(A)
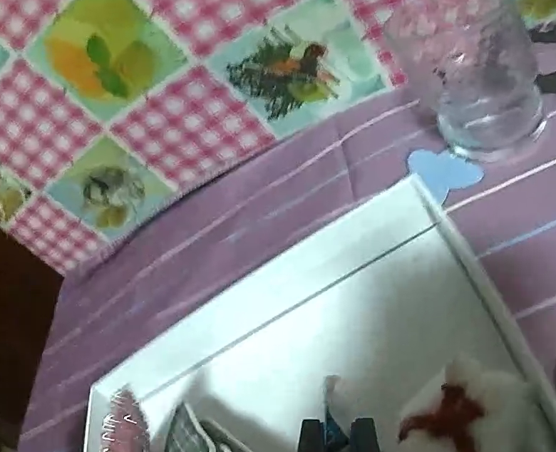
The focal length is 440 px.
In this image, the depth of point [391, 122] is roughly 13.5 in.
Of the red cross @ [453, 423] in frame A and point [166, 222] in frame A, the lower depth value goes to the red cross @ [453, 423] in frame A.
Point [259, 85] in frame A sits 15.2 in from the camera.
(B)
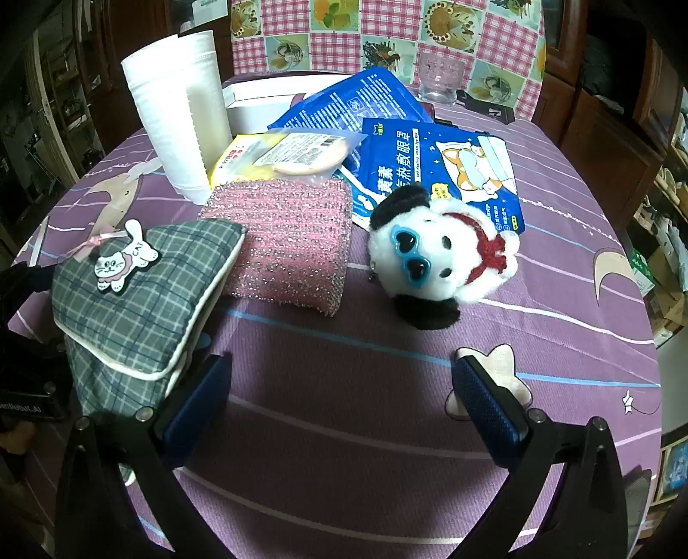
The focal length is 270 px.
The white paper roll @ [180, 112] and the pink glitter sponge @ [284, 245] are 5.0 in apart.
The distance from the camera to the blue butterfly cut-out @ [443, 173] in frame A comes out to 10.6 in.
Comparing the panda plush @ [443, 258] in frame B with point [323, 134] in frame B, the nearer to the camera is the panda plush @ [443, 258] in frame B.
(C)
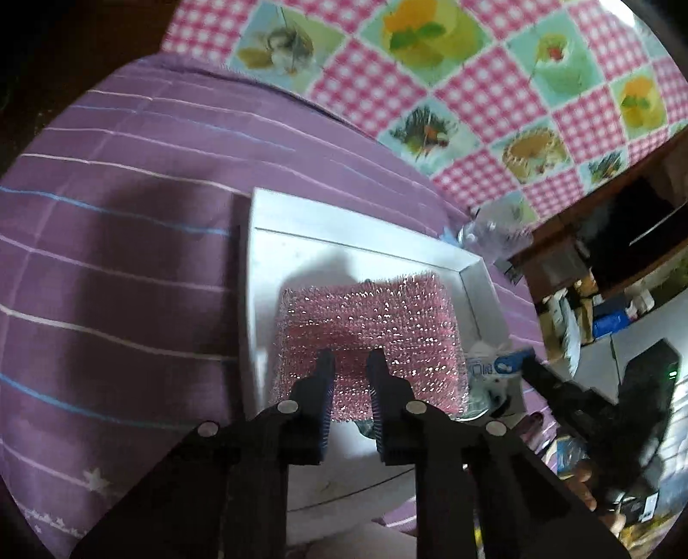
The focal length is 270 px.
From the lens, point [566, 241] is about 19.9 in away.
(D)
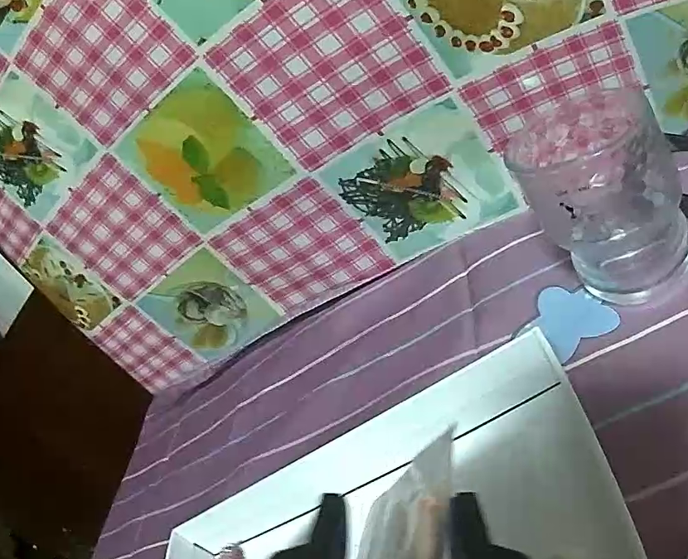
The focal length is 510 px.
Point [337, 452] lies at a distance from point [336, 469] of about 0.5 in.
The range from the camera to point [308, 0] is 11.4 in.
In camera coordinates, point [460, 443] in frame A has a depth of 4.7 in.
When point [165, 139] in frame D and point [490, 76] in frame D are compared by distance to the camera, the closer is point [490, 76] in frame D.
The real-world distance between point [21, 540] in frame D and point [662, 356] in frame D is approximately 107.3 in.
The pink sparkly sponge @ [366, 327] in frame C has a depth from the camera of 5.7 in.
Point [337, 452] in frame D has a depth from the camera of 10.4 in.
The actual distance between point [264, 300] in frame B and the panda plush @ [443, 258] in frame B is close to 3.5 in.
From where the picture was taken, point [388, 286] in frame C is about 6.5 in away.
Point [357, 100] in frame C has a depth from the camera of 11.5 in.
